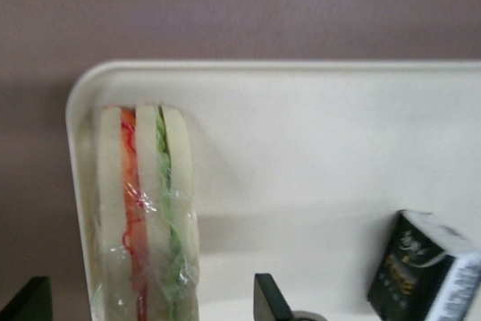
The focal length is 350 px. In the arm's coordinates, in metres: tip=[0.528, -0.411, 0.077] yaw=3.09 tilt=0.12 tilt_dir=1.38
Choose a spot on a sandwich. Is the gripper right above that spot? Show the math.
Sandwich: pixel (145, 215)
Spot straight below the gripper: (173, 267)
Offset right in the picture ≈ -0.013 m
Offset up in the picture ≈ 0.024 m
Picture right, in the arm's axes = (cos(yaw), sin(yaw)) = (cos(3.09), sin(3.09)) = (-0.999, 0.052)
Picture up, in the arm's axes = (-sin(yaw), cos(yaw)) = (-0.052, -0.999)
Move = offset right · picture right + offset up · picture up = -0.013 · (-0.999, 0.052) + 0.024 · (-0.052, -0.999) = (0.012, -0.025) m
Target = tip + move = (0.528, -0.411) + (0.012, -0.025) = (0.540, -0.436) m
Distance to move = √(0.012² + (-0.025)²) = 0.028 m
Lined up (within 0.02 m)? 0.028 ≥ 0.02, so no
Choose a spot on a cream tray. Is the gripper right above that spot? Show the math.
Cream tray: pixel (311, 144)
Spot straight below the gripper: (173, 267)
Offset right in the picture ≈ 0.085 m
Offset up in the picture ≈ 0.047 m
Picture right, in the arm's axes = (cos(yaw), sin(yaw)) = (cos(3.09), sin(3.09)) = (-0.999, 0.052)
Picture up, in the arm's axes = (-sin(yaw), cos(yaw)) = (-0.052, -0.999)
Move = offset right · picture right + offset up · picture up = 0.085 · (-0.999, 0.052) + 0.047 · (-0.052, -0.999) = (-0.087, -0.043) m
Target = tip + move = (0.528, -0.411) + (-0.087, -0.043) = (0.441, -0.454) m
Distance to move = √((-0.087)² + (-0.043)²) = 0.097 m
Lined up (within 0.02 m)? 0.097 ≥ 0.02, so no
